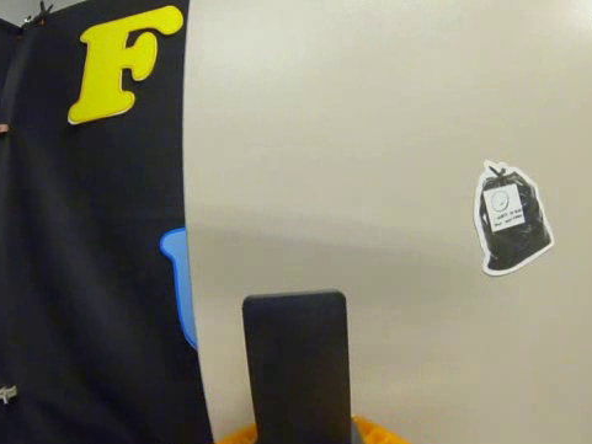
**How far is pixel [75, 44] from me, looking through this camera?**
Approximately 0.879 meters

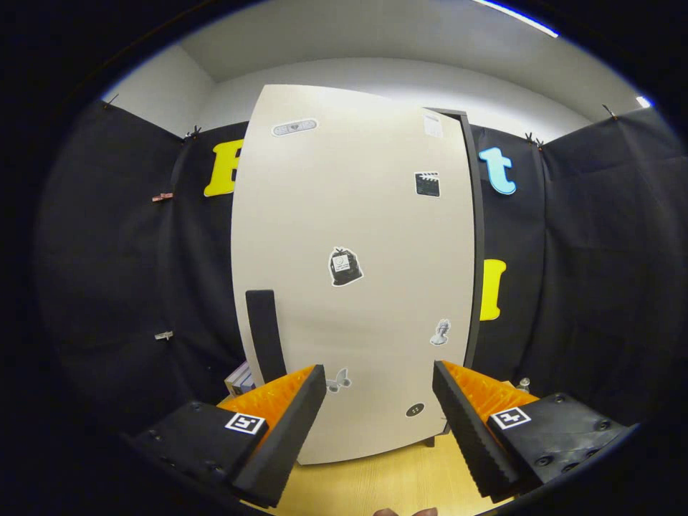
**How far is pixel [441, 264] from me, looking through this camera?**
Approximately 0.346 meters

